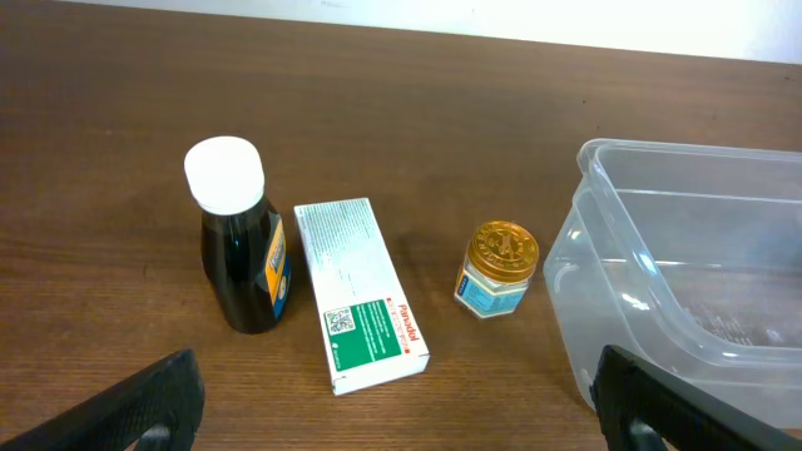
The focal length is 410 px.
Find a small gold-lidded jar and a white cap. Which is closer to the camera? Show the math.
Small gold-lidded jar: pixel (499, 263), depth ≈ 22.6 cm
White cap: pixel (223, 171), depth ≈ 17.0 cm
Depths: 17.0 < 22.6
Closer: white cap
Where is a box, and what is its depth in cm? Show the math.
Position in the image: (377, 351)
Edges: (316, 300), (399, 283)
Span in pixels = √((399 - 316)² + (300 - 283)²) = 85 px
Actual span ≈ 4.7 cm
Depth = focal length · actual span / span in pixels = 410 · 4.7 / 85 = 22.7 cm
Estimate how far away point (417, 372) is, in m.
0.23
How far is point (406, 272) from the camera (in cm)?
27.6
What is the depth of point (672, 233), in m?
0.28
